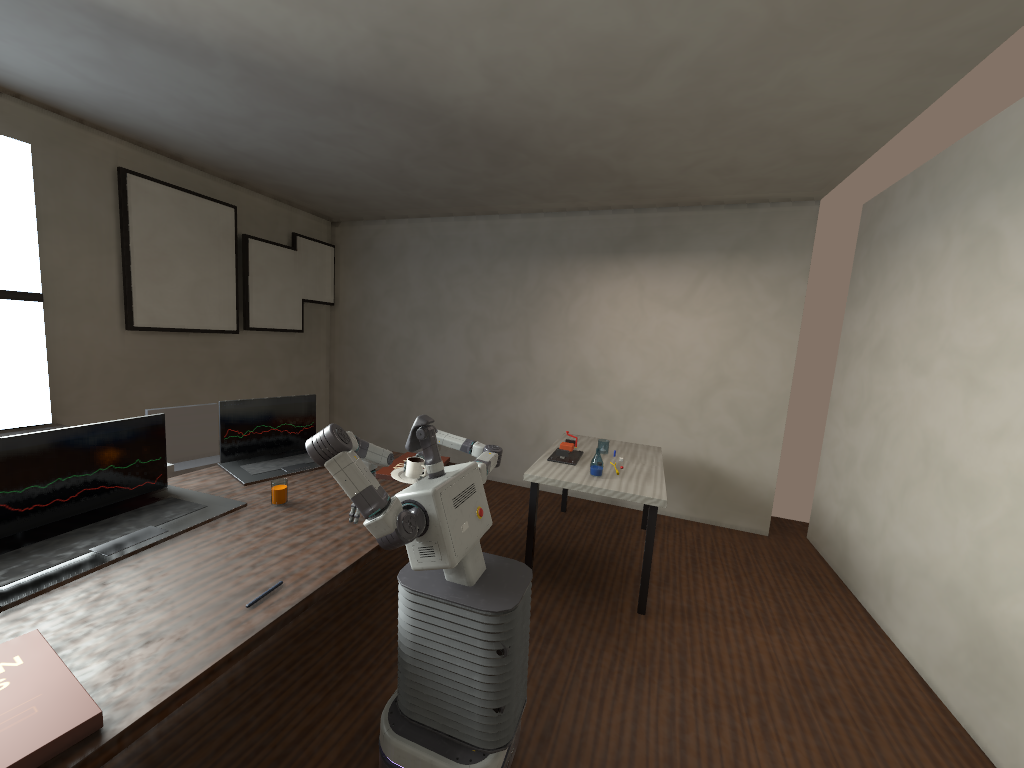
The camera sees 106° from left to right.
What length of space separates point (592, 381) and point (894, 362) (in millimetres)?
2250

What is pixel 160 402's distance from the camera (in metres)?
3.401

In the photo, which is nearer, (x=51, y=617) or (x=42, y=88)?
(x=51, y=617)

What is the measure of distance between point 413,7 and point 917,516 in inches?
145.13

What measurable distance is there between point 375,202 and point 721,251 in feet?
11.428

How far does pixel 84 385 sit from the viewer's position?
2929 millimetres

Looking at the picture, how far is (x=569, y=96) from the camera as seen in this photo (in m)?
2.089

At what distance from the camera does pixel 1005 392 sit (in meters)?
1.781

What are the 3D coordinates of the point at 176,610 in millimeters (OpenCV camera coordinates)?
(-1072, 724, 1225)

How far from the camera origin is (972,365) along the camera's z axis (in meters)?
1.978

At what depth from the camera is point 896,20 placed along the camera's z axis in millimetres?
1491

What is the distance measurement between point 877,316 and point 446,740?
3.760m

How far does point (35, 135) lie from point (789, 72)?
4579 mm

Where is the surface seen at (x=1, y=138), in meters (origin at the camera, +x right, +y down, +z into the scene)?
(-3.203, -1.540, 2.405)

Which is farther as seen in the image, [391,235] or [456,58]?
[391,235]

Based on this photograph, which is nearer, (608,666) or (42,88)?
(608,666)

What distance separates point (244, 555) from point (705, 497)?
3.710 meters

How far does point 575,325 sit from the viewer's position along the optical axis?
4010 mm

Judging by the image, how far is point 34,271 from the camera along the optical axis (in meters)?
2.589

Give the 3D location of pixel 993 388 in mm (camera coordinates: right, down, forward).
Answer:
(2317, 22, 1844)

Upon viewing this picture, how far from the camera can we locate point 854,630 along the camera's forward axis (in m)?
2.408

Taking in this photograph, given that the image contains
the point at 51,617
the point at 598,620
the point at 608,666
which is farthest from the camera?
the point at 598,620

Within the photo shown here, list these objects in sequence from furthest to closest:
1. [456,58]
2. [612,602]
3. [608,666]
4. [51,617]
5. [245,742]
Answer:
[612,602] → [608,666] → [456,58] → [245,742] → [51,617]
